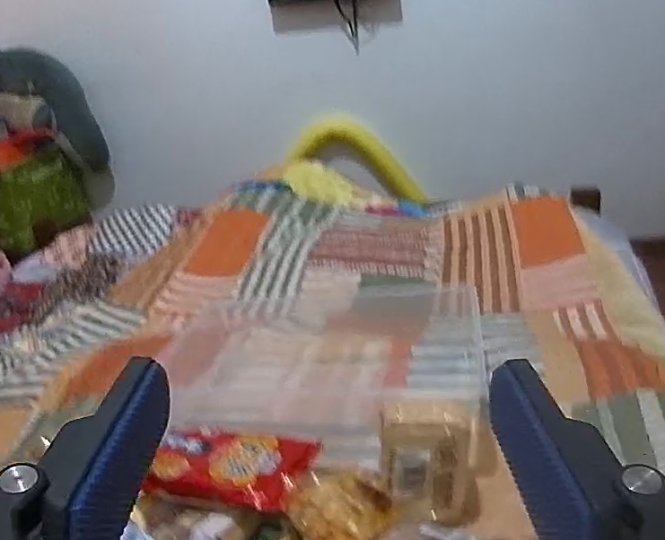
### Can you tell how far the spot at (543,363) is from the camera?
Roughly 451 mm.

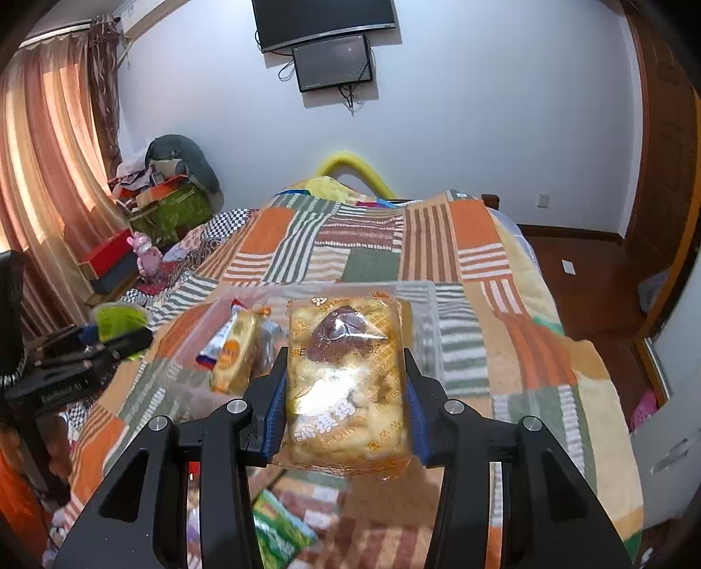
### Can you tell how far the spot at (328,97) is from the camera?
Roughly 1193 mm.

